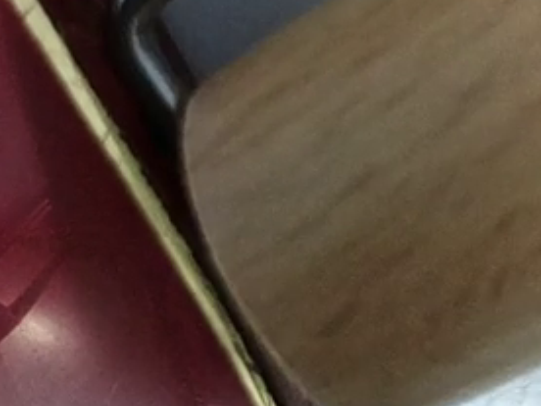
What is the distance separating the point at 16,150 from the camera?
79 mm

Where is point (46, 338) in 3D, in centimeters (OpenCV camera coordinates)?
(-3.4, 2.1, 9.7)

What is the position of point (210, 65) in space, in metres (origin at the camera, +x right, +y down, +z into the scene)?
(-0.007, -0.015, 0.071)

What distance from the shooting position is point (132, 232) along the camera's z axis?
0.08 m

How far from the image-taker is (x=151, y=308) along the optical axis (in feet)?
0.28

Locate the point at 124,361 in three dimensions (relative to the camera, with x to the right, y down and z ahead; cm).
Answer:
(-2.1, 2.3, 9.5)

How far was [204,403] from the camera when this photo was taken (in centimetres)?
9.5

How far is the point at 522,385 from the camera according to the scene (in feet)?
0.29

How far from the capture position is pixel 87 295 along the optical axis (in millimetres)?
89

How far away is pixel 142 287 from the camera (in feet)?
0.28

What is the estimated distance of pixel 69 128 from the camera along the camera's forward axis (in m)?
0.07

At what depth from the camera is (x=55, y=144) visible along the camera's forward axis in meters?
0.08
